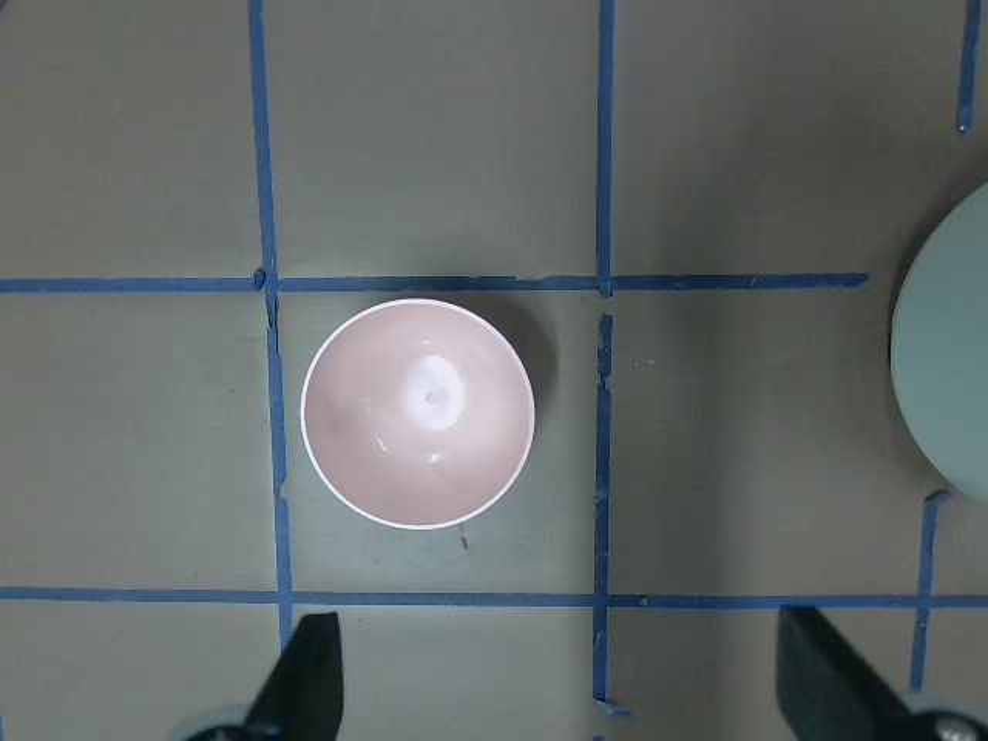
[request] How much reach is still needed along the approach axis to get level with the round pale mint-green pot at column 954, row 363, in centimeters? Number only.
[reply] 29
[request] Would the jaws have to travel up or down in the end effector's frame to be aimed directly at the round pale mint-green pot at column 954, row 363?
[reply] up
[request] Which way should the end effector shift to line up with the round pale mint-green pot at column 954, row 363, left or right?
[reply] right
